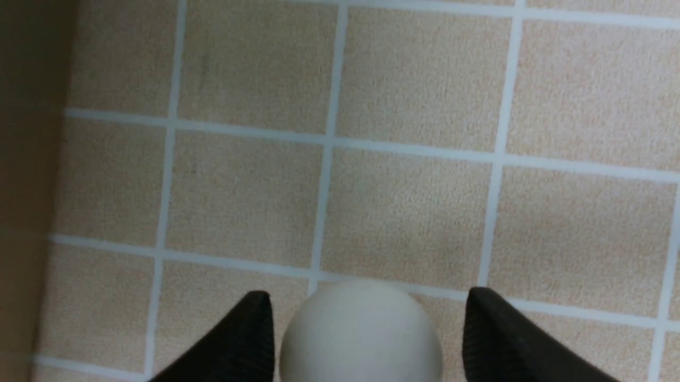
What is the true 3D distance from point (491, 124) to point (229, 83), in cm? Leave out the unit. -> 7.4
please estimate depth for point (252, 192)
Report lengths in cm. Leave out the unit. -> 13.8
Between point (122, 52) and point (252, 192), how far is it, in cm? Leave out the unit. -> 5.6
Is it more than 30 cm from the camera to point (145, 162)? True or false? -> false
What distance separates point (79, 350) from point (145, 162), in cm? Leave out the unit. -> 6.1
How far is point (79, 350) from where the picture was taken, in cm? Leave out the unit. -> 14.7
